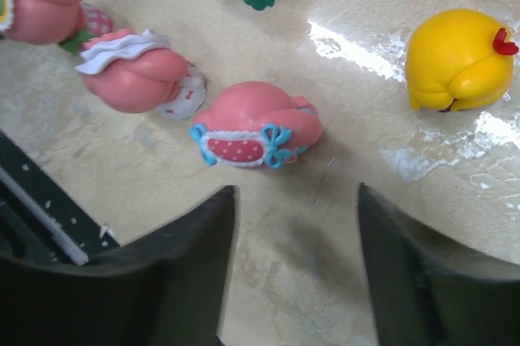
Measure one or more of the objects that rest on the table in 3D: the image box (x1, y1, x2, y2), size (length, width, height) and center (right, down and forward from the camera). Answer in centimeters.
pink hair figurine: [191, 82, 322, 168], [5.0, 3.5, 5.6], [0.6, -2.0, 16.7] cm
pink hair figurine: [76, 29, 205, 120], [4.6, 3.5, 6.0], [-5.4, -4.9, 19.4] cm

